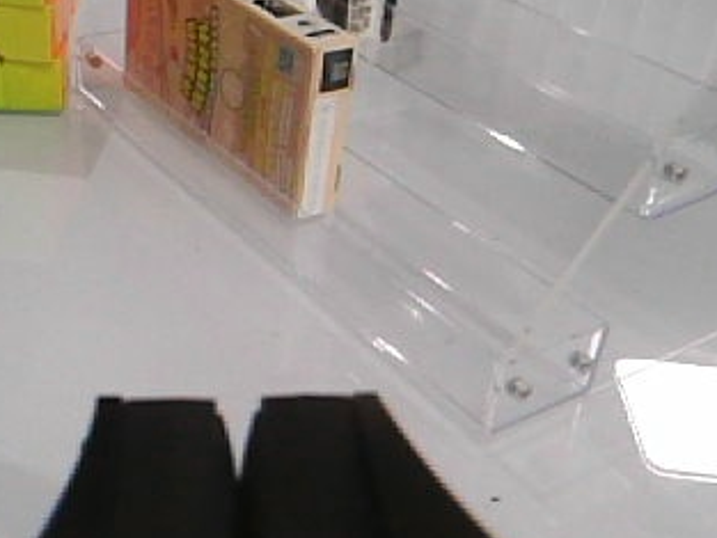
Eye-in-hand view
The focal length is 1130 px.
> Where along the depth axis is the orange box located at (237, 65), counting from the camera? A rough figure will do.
~49 cm
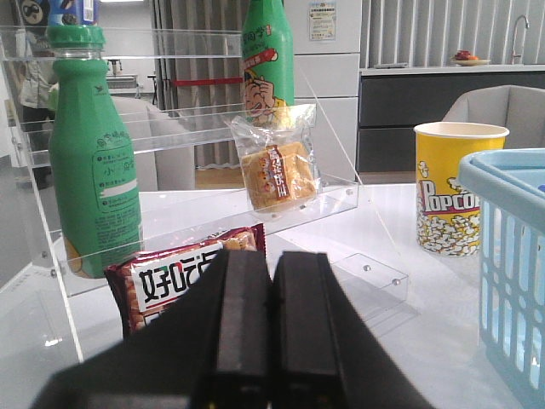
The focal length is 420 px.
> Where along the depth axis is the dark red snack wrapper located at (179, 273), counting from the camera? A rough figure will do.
~34 cm
